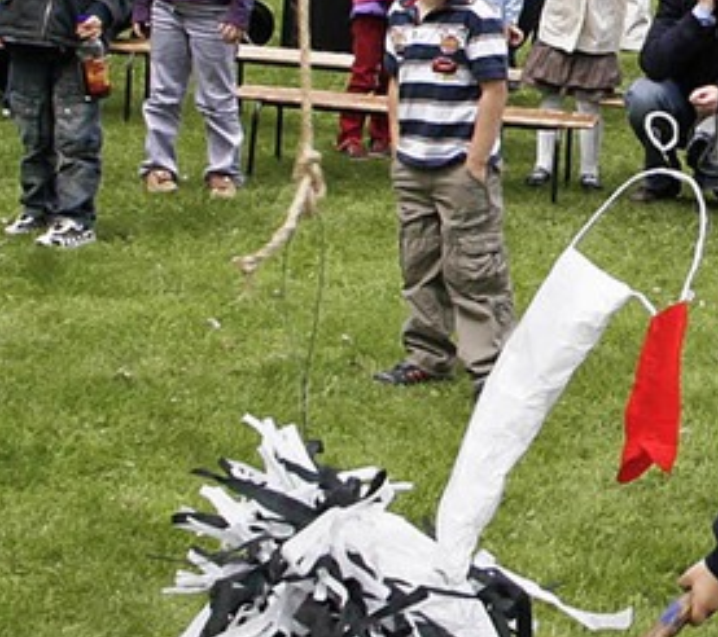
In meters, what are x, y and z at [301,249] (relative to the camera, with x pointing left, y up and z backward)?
(0.23, 0.27, -7.76)

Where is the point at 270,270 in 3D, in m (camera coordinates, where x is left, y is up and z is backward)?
(0.34, 0.18, -7.43)

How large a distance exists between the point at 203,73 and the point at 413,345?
264 cm

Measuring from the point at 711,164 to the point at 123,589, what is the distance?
5195 millimetres

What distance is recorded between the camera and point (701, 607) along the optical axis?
3.23m

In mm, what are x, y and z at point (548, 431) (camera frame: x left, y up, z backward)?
(-586, -349, -6006)

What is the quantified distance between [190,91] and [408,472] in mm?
5946

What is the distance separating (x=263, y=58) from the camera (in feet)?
31.8

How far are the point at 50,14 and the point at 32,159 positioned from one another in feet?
2.09

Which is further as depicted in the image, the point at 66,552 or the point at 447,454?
the point at 447,454

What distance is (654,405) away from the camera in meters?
3.08

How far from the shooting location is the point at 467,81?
20.4ft

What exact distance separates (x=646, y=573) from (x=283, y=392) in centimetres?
154

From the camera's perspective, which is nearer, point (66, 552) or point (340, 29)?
point (66, 552)

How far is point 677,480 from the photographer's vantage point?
5.69 m

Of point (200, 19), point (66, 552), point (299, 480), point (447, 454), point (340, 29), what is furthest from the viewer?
point (340, 29)

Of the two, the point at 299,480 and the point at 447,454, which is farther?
the point at 447,454

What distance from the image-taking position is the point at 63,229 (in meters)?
7.75

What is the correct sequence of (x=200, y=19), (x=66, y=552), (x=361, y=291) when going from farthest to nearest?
1. (x=200, y=19)
2. (x=361, y=291)
3. (x=66, y=552)

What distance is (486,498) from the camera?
256 centimetres

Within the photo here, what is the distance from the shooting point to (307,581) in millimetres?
2421

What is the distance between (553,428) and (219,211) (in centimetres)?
280

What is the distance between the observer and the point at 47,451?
5546 mm
